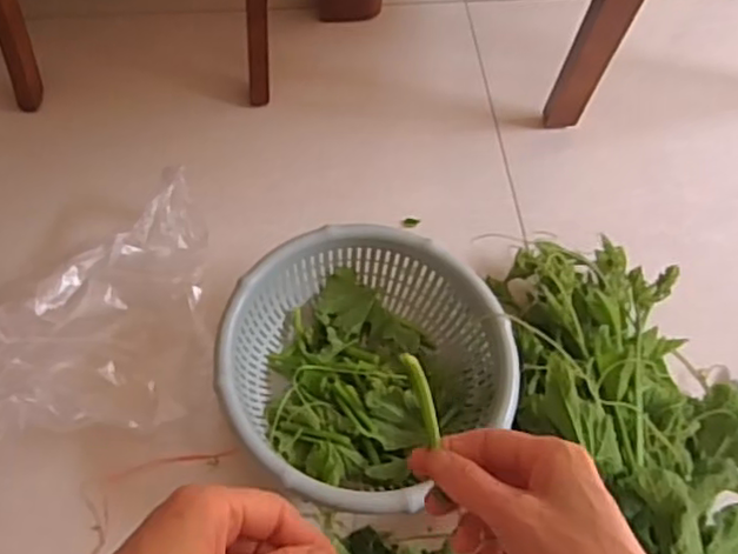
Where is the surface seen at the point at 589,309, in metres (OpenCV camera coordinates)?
(0.232, 0.032, 0.831)

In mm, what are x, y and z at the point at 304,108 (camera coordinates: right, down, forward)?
(-90, -231, 988)

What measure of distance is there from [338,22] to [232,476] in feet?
2.203

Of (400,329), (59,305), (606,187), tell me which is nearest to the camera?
(59,305)

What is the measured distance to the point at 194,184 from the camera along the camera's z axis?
36.25 inches

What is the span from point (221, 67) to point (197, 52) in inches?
2.61

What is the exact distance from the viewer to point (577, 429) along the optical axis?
2.328 ft

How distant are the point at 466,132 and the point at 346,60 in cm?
20.1

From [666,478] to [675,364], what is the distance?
235 mm

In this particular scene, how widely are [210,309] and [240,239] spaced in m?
0.131

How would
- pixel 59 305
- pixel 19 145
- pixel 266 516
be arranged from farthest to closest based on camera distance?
pixel 19 145
pixel 59 305
pixel 266 516

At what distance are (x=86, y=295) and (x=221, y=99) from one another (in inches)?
14.86

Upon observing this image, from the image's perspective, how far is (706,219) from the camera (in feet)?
3.245

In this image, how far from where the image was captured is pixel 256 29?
0.918m

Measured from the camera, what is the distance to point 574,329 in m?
0.802

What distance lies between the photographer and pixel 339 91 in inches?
39.63

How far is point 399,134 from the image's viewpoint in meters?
0.991

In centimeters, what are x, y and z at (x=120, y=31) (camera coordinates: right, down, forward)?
(-42.9, -42.5, 120.2)

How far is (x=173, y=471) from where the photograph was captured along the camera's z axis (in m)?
0.759

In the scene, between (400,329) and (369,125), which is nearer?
(400,329)

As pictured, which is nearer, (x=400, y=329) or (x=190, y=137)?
(x=400, y=329)

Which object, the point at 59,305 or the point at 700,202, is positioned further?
the point at 700,202

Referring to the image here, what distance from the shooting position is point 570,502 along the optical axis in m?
0.337
